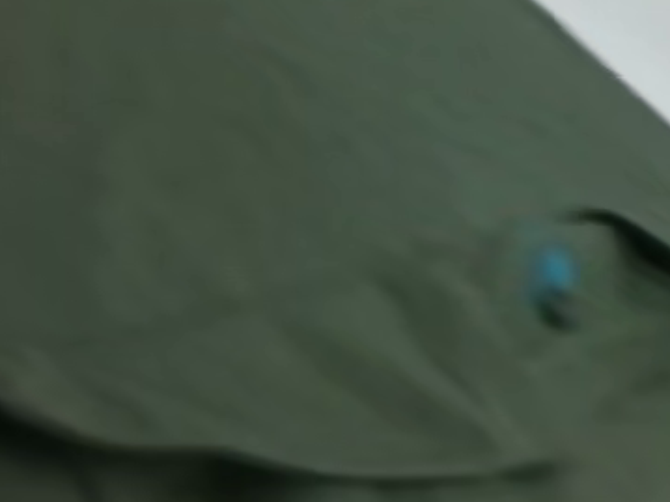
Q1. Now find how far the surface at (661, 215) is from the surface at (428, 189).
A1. 0.140 m

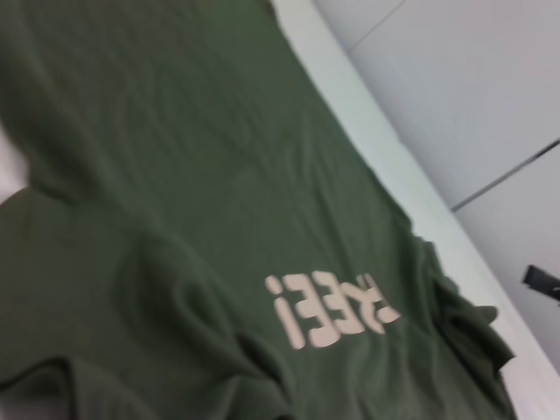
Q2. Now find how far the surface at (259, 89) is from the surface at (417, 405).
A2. 0.329 m

